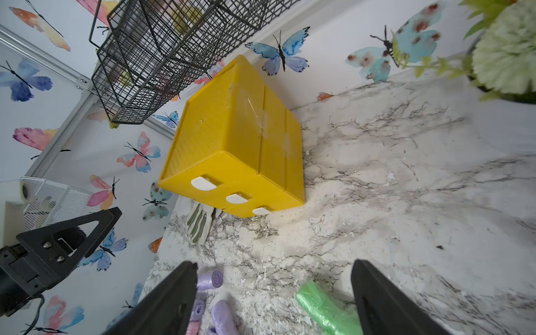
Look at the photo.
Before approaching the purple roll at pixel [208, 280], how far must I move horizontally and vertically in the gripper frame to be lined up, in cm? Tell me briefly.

You'd move 14.1 cm left and 32.4 cm down.

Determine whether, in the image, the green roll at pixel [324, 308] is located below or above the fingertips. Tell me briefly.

In the image, the green roll at pixel [324, 308] is below the fingertips.

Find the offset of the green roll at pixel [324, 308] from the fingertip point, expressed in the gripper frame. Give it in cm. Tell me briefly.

Looks like 7.9 cm right, 20.7 cm down and 9.7 cm forward.

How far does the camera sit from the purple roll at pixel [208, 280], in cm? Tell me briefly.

I'd estimate 43.1 cm.

